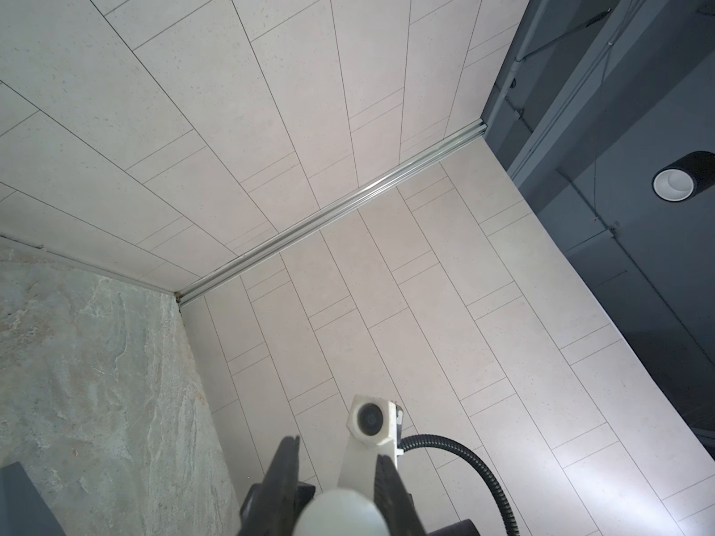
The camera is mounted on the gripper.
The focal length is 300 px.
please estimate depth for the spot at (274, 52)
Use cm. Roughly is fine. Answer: About 43 cm
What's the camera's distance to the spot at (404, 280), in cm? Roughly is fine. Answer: About 81 cm
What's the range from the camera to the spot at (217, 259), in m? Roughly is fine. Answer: About 0.79 m
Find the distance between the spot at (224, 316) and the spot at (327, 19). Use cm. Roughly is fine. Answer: About 68 cm
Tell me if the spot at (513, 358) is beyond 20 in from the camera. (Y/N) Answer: Y
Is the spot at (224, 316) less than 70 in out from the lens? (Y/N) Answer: Y
